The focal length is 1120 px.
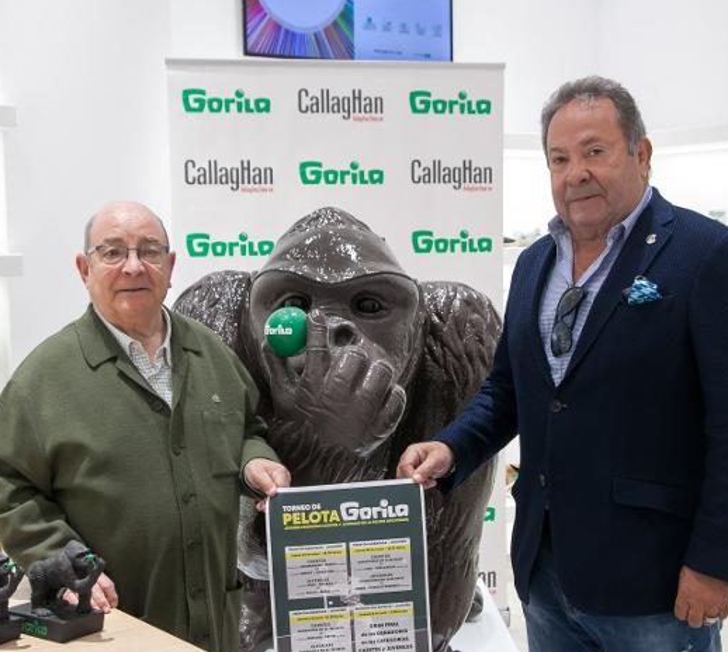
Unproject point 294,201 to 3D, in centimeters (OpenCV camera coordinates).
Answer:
(-24, -43, 387)

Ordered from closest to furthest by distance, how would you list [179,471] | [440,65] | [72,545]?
[72,545] → [179,471] → [440,65]

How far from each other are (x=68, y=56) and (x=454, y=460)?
2976 mm

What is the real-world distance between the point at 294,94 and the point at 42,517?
213 centimetres

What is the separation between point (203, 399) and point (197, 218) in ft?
5.41

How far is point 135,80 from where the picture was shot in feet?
15.4

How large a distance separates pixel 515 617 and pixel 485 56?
3274mm

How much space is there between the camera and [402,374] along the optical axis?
2544mm

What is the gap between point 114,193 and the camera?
15.5 ft

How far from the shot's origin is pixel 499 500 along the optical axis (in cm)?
430

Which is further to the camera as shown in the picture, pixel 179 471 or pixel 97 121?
pixel 97 121

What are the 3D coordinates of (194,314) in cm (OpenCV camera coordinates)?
(-41, -3, 273)

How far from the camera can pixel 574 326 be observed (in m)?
2.02

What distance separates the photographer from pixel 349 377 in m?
2.35

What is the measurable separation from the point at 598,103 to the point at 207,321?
3.73 ft

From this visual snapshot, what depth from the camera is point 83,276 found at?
89.3 inches

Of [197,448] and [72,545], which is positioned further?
[197,448]

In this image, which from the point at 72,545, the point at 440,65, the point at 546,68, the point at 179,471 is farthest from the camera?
the point at 546,68

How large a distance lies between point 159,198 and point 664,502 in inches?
135

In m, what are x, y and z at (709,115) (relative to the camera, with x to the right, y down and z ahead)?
(1.91, -1.16, 6.20)

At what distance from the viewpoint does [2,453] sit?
6.78 feet

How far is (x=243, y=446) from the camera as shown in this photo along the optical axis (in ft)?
7.63

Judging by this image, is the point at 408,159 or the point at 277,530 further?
the point at 408,159
